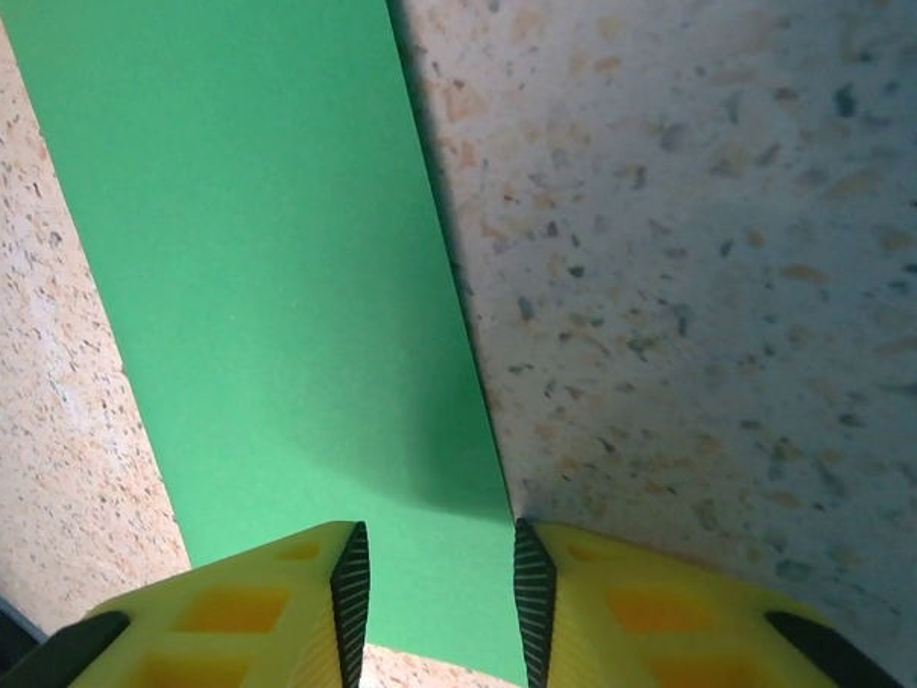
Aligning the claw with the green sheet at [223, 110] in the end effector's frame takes 3.5 cm left and 6.2 cm up.
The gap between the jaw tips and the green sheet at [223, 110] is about 7.8 cm.
